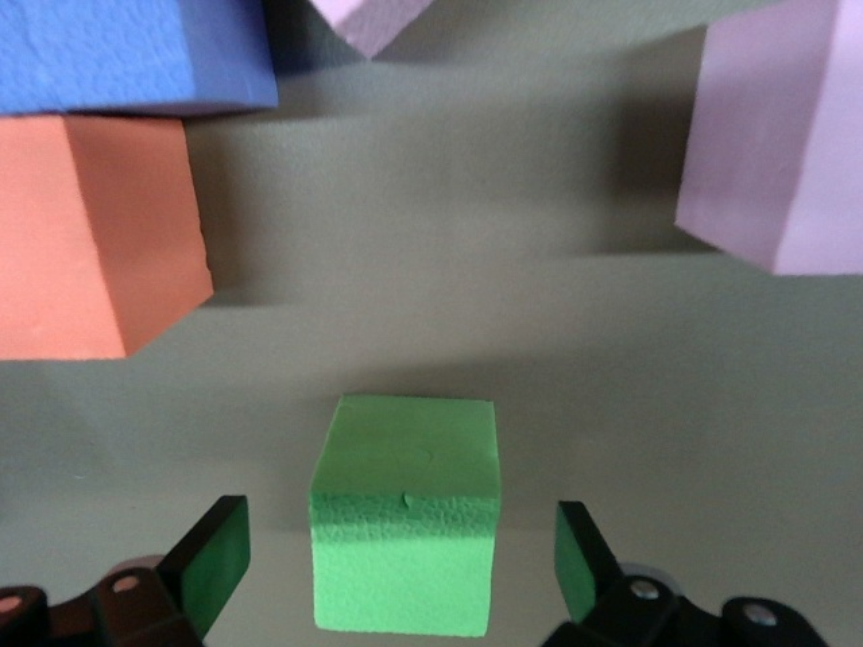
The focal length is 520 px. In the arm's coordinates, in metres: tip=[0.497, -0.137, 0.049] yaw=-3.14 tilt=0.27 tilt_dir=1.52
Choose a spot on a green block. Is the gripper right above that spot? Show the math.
Green block: pixel (405, 527)
Where the gripper would land: (402, 526)
Offset right in the picture ~ 0.001 m
Offset up in the picture ~ 0.002 m
Picture right, in the arm's axes = (cos(yaw), sin(yaw)) = (cos(-3.14), sin(-3.14)) = (-1.000, -0.002)
Picture up, in the arm's axes = (-sin(yaw), cos(yaw)) = (0.002, -1.000)
Move = offset right * picture right + offset up * picture up = 0.001 * (-1.000, -0.002) + 0.002 * (0.002, -1.000) = (-0.001, -0.002) m
Goal = tip + move = (0.497, -0.137) + (-0.001, -0.002) = (0.496, -0.139) m
Distance to move = sqrt((-0.001)**2 + (-0.002)**2) = 0.002 m
Lined up (within 0.02 m)? 0.002 < 0.02, so yes
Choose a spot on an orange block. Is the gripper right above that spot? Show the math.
Orange block: pixel (93, 236)
Where the gripper would land: (402, 526)
Offset right in the picture ~ -0.074 m
Offset up in the picture ~ 0.093 m
Picture right, in the arm's axes = (cos(yaw), sin(yaw)) = (cos(-3.14), sin(-3.14)) = (-1.000, -0.002)
Picture up, in the arm's axes = (-sin(yaw), cos(yaw)) = (0.002, -1.000)
Move = offset right * picture right + offset up * picture up = -0.074 * (-1.000, -0.002) + 0.093 * (0.002, -1.000) = (0.074, -0.093) m
Goal = tip + move = (0.497, -0.137) + (0.074, -0.093) = (0.571, -0.230) m
Distance to move = sqrt(0.074**2 + (-0.093)**2) = 0.119 m
Lined up (within 0.02 m)? 0.119 >= 0.02, so no
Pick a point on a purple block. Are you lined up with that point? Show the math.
Purple block: pixel (774, 135)
Where the gripper would land: (402, 526)
Offset right in the picture ~ 0.097 m
Offset up in the picture ~ 0.114 m
Picture right, in the arm's axes = (cos(yaw), sin(yaw)) = (cos(-3.14), sin(-3.14)) = (-1.000, -0.002)
Picture up, in the arm's axes = (-sin(yaw), cos(yaw)) = (0.002, -1.000)
Move = offset right * picture right + offset up * picture up = 0.097 * (-1.000, -0.002) + 0.114 * (0.002, -1.000) = (-0.097, -0.114) m
Goal = tip + move = (0.497, -0.137) + (-0.097, -0.114) = (0.400, -0.251) m
Distance to move = sqrt((-0.097)**2 + (-0.114)**2) = 0.150 m
Lined up (within 0.02 m)? 0.150 >= 0.02, so no
